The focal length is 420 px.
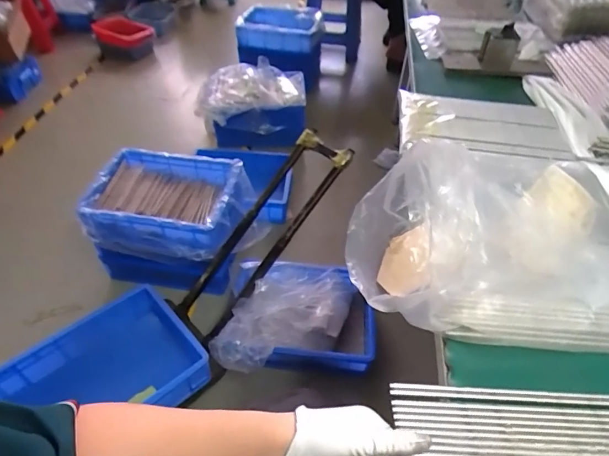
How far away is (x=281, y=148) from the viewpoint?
1732 mm

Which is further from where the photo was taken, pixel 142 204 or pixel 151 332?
pixel 142 204

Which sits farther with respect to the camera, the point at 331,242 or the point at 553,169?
the point at 331,242

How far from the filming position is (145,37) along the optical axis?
1764 mm

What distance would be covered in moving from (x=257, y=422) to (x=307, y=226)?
113.4 centimetres

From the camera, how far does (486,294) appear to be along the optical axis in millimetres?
440

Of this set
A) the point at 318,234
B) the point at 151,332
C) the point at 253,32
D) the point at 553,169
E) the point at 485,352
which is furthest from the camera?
the point at 253,32

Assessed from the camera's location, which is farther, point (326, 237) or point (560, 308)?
point (326, 237)

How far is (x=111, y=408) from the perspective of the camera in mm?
364

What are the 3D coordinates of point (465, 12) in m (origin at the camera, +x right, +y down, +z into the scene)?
(0.345, -0.462, 0.902)

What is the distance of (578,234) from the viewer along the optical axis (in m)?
0.481

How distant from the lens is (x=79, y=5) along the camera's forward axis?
183.2cm

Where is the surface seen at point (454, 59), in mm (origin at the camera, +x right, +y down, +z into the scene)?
(299, -337, 838)

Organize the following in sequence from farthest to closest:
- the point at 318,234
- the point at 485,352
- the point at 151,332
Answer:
the point at 318,234, the point at 151,332, the point at 485,352

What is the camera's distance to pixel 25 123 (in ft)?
5.560

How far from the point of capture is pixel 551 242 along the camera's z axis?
0.446 m

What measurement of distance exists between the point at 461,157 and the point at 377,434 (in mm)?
266

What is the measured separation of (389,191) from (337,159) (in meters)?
0.560

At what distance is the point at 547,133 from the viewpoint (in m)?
0.674

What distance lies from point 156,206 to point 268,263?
360 mm

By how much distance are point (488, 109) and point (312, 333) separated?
722 millimetres

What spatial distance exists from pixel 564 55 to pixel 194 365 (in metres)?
1.008

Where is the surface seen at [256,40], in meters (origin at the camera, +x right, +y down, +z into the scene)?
(-0.211, -0.822, 1.839)
